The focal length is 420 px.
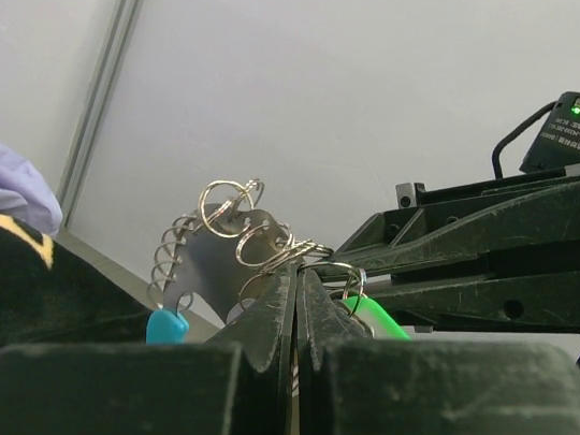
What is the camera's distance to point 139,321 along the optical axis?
0.476 meters

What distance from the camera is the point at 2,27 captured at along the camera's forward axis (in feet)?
1.978

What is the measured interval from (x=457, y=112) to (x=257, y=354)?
25.96 inches

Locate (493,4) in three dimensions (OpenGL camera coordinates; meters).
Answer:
(0.300, 0.313, -0.613)

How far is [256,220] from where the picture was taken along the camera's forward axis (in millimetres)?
176

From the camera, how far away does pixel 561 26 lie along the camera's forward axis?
1.941 feet

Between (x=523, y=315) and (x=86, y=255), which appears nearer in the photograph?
(x=523, y=315)

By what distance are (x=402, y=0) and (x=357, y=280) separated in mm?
629

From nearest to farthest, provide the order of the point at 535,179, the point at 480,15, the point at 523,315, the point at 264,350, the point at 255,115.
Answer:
the point at 264,350 < the point at 523,315 < the point at 535,179 < the point at 480,15 < the point at 255,115

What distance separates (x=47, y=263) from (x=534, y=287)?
15.68 inches

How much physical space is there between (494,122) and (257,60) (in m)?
0.398

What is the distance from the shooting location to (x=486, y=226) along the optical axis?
0.534 feet

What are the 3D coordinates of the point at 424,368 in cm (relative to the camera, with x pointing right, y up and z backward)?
(1.1, -1.2, -3.3)

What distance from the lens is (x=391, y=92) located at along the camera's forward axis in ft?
2.200

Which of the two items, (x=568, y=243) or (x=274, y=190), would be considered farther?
(x=274, y=190)

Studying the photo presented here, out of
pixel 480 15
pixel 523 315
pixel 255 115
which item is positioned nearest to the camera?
pixel 523 315

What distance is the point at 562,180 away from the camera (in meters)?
0.170

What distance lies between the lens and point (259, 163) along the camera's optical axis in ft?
2.459

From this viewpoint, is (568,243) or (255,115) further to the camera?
(255,115)

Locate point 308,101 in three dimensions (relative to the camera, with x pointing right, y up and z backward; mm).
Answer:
(32, 194, -709)

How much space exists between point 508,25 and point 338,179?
339 millimetres

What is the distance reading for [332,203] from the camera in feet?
2.370

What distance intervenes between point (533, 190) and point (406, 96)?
1.751ft
